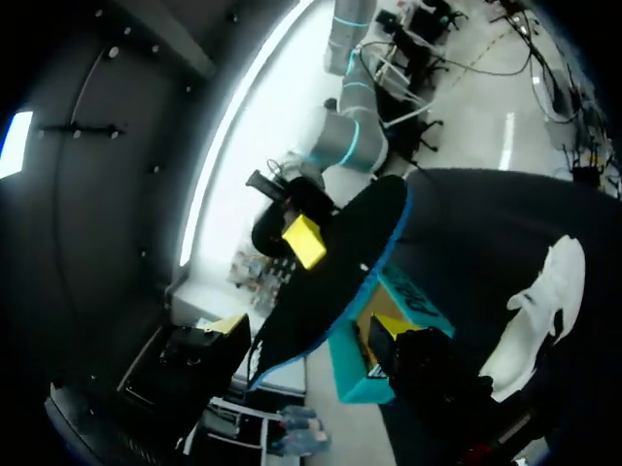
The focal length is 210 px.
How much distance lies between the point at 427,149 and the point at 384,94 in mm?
788

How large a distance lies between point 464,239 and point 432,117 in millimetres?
2391

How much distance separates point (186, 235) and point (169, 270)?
92.8 centimetres

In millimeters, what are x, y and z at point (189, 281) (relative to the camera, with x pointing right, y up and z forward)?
(-2350, -822, 3387)

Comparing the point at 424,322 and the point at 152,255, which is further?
the point at 152,255

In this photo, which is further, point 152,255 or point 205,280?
point 205,280

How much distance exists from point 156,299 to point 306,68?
4.756 meters

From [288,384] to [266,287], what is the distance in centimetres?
165.5

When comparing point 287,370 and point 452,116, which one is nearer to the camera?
point 452,116

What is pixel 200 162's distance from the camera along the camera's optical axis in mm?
2424

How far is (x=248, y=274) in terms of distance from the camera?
3.456 metres

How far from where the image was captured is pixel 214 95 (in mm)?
2276

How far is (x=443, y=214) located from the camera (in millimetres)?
529

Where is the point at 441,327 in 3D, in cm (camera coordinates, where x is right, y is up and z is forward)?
(27.3, -18.7, 33.7)

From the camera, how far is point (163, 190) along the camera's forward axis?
260.8cm

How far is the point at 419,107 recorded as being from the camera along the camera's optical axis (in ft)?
7.178

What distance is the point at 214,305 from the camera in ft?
10.372

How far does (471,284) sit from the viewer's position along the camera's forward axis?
0.351 metres

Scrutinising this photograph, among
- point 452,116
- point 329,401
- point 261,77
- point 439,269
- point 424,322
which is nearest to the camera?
point 424,322

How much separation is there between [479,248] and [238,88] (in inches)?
124.46

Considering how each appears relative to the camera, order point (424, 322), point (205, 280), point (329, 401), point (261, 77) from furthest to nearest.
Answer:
point (205, 280), point (261, 77), point (329, 401), point (424, 322)

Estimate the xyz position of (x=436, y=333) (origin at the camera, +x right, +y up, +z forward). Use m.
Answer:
(0.053, -0.040, 0.068)

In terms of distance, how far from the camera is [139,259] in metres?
2.565
